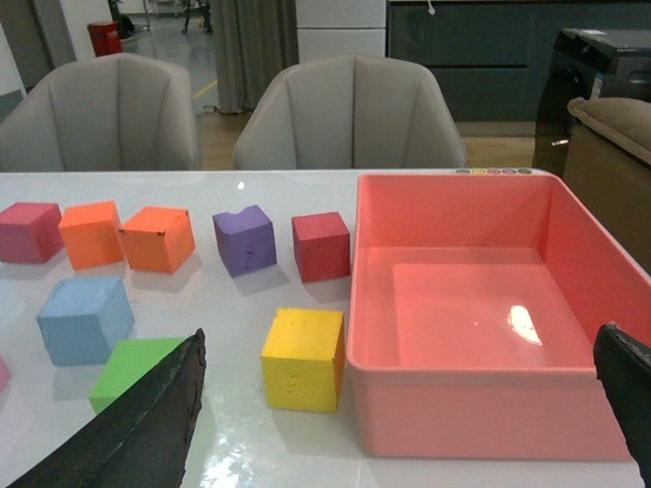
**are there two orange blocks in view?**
yes, two

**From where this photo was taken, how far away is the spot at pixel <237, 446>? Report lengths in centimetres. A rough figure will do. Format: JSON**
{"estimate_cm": 38}

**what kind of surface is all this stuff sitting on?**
a glossy white tabletop

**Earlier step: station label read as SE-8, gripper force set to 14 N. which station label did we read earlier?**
The station label was SE-8.

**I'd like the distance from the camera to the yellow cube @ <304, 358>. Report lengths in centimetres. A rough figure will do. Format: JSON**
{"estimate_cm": 37}

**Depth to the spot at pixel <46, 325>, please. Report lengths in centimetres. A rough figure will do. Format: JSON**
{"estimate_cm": 43}

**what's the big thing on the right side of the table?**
an empty pink bin

